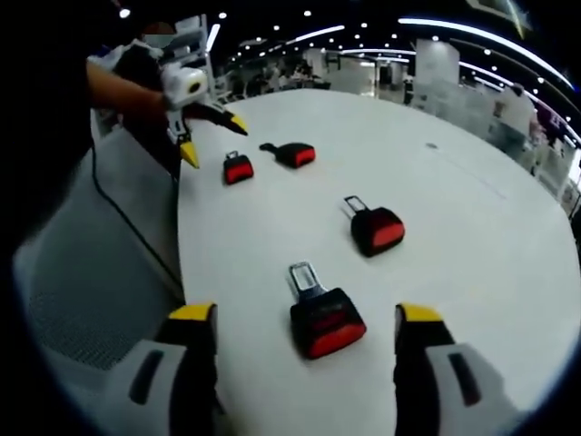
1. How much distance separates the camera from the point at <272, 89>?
4323 mm
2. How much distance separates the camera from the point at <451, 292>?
146 mm
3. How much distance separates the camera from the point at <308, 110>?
711 mm
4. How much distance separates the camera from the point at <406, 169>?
323 mm
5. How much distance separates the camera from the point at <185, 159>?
266 mm
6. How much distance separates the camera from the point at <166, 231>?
254 mm
